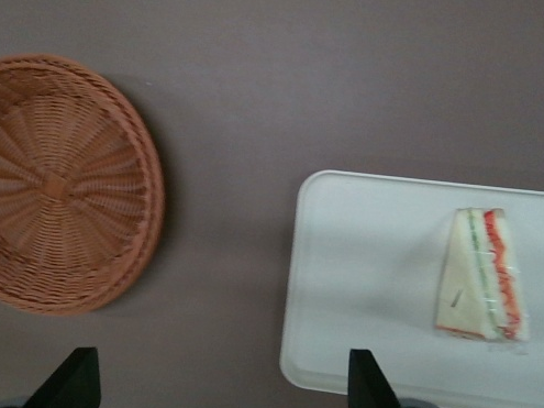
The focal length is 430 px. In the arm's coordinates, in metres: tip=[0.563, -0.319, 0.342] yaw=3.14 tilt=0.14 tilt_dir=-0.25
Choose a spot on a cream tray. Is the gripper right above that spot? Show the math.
Cream tray: pixel (366, 278)
Going straight down, the gripper lands at: (287, 223)
Error right in the image: about 0.090 m
Error up in the image: about -0.065 m
Image right, in the arm's axes = (cos(yaw), sin(yaw)) = (cos(3.14), sin(3.14)) = (-1.000, 0.002)
Image up, in the arm's axes = (-sin(yaw), cos(yaw)) = (-0.002, -1.000)
Move = error right * image right + error up * image up = 0.090 * (-1.000, 0.002) + (-0.065) * (-0.002, -1.000) = (-0.090, 0.065) m
Target = tip + move = (0.563, -0.319) + (-0.090, 0.065) = (0.473, -0.254) m
Length of the move = sqrt((-0.090)^2 + 0.065^2) = 0.111 m
Lined up (within 0.02 m)? 0.111 >= 0.02, so no
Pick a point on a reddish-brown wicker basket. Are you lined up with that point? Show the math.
Reddish-brown wicker basket: pixel (42, 183)
Going straight down, the gripper lands at: (287, 223)
Error right in the image: about -0.296 m
Error up in the image: about 0.050 m
Image right, in the arm's axes = (cos(yaw), sin(yaw)) = (cos(3.14), sin(3.14)) = (-1.000, 0.002)
Image up, in the arm's axes = (-sin(yaw), cos(yaw)) = (-0.002, -1.000)
Move = error right * image right + error up * image up = -0.296 * (-1.000, 0.002) + 0.050 * (-0.002, -1.000) = (0.296, -0.051) m
Target = tip + move = (0.563, -0.319) + (0.296, -0.051) = (0.859, -0.370) m
Length of the move = sqrt(0.296^2 + (-0.051)^2) = 0.300 m
Lined up (within 0.02 m)? 0.300 >= 0.02, so no
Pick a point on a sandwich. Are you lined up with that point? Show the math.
Sandwich: pixel (481, 278)
Going straight down, the gripper lands at: (287, 223)
Error right in the image: about 0.209 m
Error up in the image: about -0.057 m
Image right, in the arm's axes = (cos(yaw), sin(yaw)) = (cos(3.14), sin(3.14)) = (-1.000, 0.002)
Image up, in the arm's axes = (-sin(yaw), cos(yaw)) = (-0.002, -1.000)
Move = error right * image right + error up * image up = 0.209 * (-1.000, 0.002) + (-0.057) * (-0.002, -1.000) = (-0.209, 0.057) m
Target = tip + move = (0.563, -0.319) + (-0.209, 0.057) = (0.354, -0.262) m
Length of the move = sqrt((-0.209)^2 + 0.057^2) = 0.217 m
Lined up (within 0.02 m)? 0.217 >= 0.02, so no
